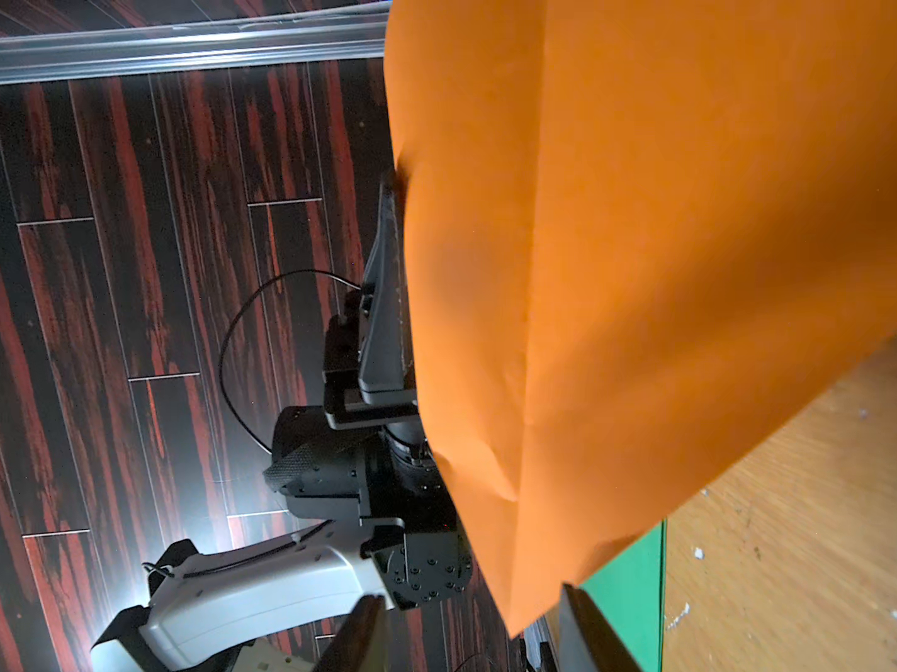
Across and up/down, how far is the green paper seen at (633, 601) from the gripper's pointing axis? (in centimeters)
right: 8.9 and down: 10.9
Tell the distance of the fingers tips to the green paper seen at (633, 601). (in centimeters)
16.5
